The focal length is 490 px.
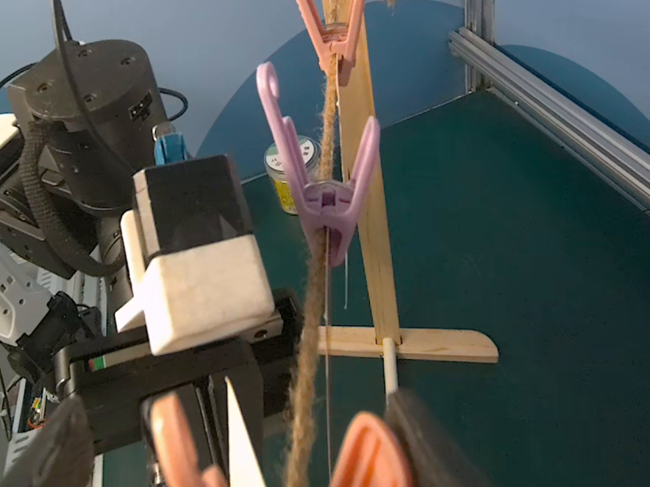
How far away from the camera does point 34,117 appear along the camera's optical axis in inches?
7.99

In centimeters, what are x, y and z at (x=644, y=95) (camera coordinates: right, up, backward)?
(37.2, 17.2, -66.0)

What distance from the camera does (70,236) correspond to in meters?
0.244

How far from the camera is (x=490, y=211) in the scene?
75.9 cm

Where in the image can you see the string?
[316, 286]

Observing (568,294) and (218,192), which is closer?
(218,192)

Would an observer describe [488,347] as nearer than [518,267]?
Yes

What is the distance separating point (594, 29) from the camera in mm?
675

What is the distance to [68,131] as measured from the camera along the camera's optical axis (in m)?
0.202

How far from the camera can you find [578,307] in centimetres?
65.7

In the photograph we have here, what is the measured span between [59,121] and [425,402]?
0.508 metres

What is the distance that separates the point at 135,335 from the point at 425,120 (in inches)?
31.51

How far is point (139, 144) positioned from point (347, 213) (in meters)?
0.114

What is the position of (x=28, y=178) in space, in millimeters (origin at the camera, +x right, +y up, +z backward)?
(-156, 31, -235)

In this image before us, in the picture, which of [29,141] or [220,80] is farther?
[220,80]

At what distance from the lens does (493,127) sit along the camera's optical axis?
87.1 centimetres

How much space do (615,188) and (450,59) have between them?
323 mm

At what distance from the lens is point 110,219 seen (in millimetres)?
236
